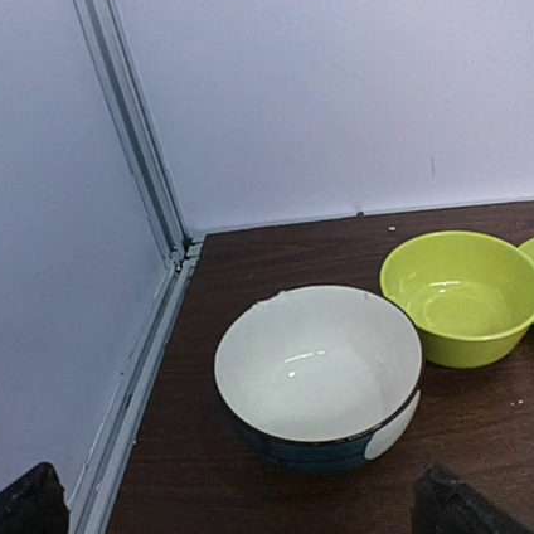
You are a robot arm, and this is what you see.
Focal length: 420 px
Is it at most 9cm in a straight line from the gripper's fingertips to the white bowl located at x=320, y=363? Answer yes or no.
No
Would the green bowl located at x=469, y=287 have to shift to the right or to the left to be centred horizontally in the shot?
left
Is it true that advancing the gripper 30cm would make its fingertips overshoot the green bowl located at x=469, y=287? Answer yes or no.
Yes
